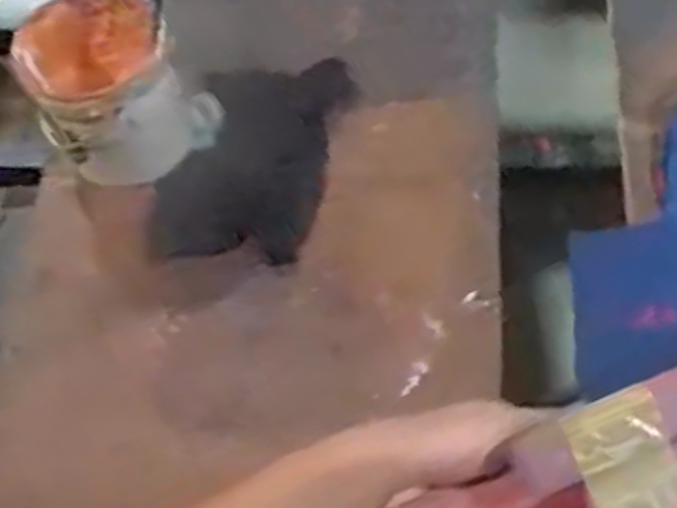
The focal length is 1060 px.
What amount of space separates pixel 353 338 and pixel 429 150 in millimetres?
189

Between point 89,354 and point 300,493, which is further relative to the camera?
point 89,354

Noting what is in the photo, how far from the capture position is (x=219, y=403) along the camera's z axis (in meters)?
0.807

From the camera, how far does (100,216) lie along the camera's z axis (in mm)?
926

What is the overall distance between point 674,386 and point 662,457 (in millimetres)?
37

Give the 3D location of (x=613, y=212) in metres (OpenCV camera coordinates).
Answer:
(0.243, -0.037, 0.922)

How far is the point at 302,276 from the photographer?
860mm

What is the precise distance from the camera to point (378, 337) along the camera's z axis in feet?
2.708

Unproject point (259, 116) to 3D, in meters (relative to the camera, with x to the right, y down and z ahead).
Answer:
(-0.071, -0.123, 0.953)

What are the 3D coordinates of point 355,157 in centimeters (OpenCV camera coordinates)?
(1.5, -8.4, 92.0)

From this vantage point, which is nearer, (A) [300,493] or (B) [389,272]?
(A) [300,493]

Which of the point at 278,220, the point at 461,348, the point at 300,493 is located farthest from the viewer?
the point at 278,220

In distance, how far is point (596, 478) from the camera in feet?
1.704

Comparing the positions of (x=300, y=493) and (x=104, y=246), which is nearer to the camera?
(x=300, y=493)

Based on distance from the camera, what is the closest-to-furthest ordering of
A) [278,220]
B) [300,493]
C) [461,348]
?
[300,493] → [461,348] → [278,220]

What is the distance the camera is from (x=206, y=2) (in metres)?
1.043

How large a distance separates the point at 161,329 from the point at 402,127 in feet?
0.902

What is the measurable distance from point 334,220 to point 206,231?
0.111 m

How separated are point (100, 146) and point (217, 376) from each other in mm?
223

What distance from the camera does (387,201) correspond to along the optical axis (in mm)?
888

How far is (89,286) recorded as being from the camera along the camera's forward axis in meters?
0.894

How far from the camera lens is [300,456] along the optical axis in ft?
1.753

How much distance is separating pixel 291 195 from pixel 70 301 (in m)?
0.202
